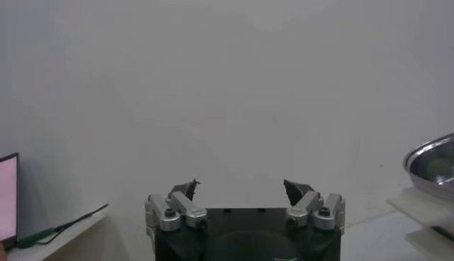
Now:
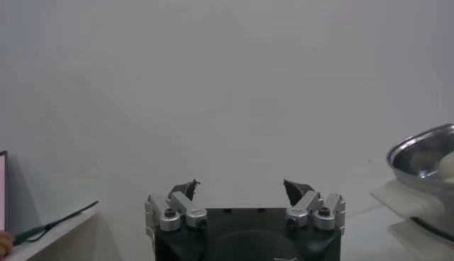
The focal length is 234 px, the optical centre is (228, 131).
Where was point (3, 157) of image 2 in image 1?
[14, 158]
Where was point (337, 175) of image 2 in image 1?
[348, 179]
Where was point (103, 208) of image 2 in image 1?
[113, 210]
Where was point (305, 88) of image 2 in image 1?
[316, 91]
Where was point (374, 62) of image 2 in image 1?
[386, 65]
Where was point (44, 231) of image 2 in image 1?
[56, 233]
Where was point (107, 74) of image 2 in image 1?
[118, 77]
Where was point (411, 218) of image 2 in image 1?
[432, 227]
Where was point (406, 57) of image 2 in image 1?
[420, 60]
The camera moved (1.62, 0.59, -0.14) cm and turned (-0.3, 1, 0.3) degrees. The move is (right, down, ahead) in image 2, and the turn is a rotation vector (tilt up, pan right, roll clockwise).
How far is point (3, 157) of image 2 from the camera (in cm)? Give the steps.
Same point in image 1: (14, 158)
Lens distortion: small
Without the rotation = (14, 158) rotated by (0.3, -1, -0.3) degrees = (7, 158)
Disparity in x = 7 - 3 = 4 px, too small to triangulate
Depth by eye ~ 64.4 cm
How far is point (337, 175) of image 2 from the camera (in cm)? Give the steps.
Same point in image 1: (348, 179)
Lens distortion: small
Without the rotation = (348, 179) rotated by (0.3, -1, -0.3) degrees = (343, 177)
Disparity in x = 343 - 337 = 6 px, too small to triangulate
Depth by eye ~ 64.0 cm
